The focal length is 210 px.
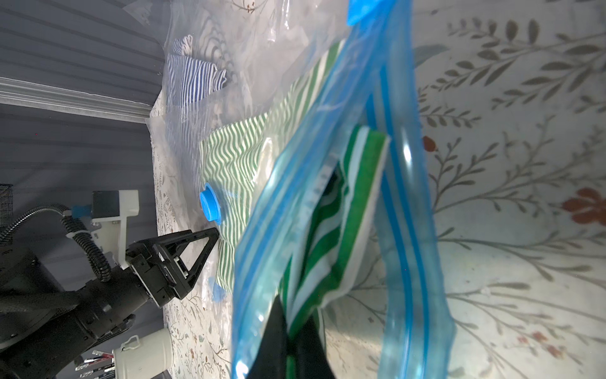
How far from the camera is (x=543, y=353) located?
0.09 m

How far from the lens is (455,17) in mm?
111

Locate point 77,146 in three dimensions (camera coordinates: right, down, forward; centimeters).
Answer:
(-60.2, -10.4, 59.2)

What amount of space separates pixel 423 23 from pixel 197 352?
1.814 feet

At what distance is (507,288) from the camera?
0.330ft

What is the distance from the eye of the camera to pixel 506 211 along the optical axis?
100 millimetres

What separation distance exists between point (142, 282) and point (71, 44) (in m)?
0.51

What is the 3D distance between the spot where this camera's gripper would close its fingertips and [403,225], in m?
0.08

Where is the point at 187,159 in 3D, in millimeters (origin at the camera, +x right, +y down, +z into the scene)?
(-206, -48, 416)

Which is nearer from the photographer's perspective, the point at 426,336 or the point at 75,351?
the point at 426,336

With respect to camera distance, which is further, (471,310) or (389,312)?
(389,312)

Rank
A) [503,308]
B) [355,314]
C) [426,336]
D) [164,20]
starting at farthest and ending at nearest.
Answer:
1. [164,20]
2. [355,314]
3. [426,336]
4. [503,308]

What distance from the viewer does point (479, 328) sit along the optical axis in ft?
0.36

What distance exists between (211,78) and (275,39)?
0.14 metres

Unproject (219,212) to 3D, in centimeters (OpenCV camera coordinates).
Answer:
(-9.7, 3.2, 28.0)

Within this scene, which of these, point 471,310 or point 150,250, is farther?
point 150,250

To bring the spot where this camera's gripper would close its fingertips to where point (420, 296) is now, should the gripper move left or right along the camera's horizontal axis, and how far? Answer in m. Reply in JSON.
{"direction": "right", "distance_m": 0.076}

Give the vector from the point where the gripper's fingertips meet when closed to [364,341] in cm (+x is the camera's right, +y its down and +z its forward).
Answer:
(5.2, 5.6, 6.1)

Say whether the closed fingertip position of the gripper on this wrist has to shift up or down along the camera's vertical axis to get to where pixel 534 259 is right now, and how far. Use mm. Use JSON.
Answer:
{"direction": "up", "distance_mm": 20}

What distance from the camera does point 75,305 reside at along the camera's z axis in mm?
218

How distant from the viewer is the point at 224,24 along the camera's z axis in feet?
0.94

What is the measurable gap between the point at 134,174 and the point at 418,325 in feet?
2.62

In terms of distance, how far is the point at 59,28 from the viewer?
15.71 inches

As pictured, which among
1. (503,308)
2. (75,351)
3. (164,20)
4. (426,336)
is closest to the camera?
(503,308)

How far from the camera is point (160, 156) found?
0.58m

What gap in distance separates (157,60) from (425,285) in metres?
0.65

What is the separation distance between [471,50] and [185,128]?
17.24 inches
